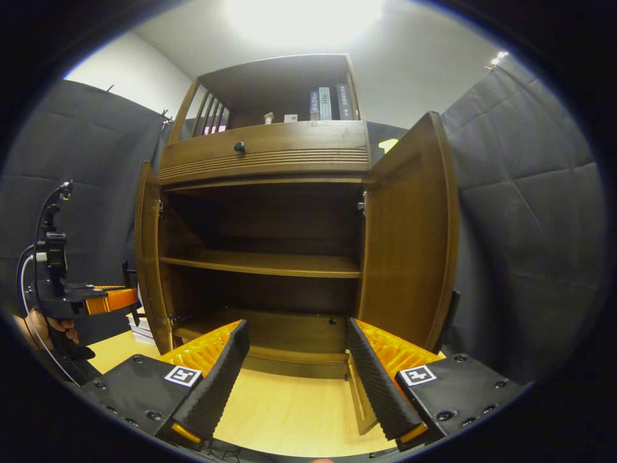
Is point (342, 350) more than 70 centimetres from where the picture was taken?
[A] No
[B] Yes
[A]

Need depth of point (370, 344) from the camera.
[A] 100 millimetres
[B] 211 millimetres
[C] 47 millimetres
[A]

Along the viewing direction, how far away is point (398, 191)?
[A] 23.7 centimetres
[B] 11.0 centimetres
[A]

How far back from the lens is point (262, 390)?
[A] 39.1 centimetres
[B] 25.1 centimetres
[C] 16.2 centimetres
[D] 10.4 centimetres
[A]

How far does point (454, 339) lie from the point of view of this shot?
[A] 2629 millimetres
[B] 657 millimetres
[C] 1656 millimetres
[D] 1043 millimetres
[B]

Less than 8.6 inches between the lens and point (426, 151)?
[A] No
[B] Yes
[B]

